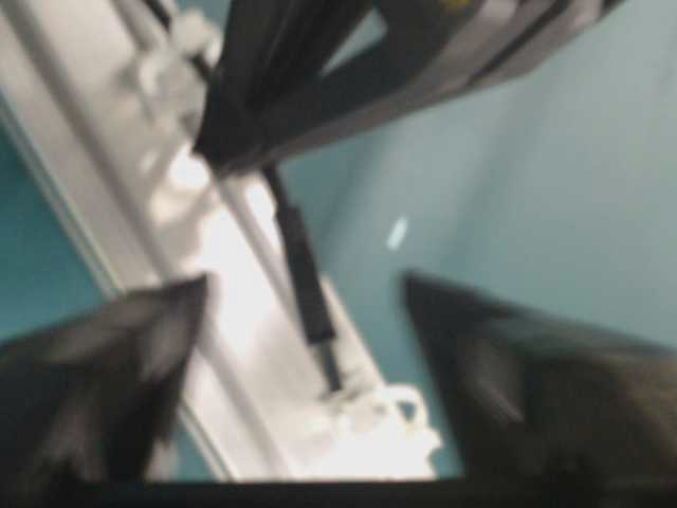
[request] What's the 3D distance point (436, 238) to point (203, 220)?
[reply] Roughly 11.2 centimeters.
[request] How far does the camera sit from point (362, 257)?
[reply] Roughly 26.4 centimeters.
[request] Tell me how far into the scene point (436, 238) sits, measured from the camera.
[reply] Roughly 28.1 centimeters.
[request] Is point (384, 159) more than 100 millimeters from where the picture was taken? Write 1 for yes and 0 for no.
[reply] 1
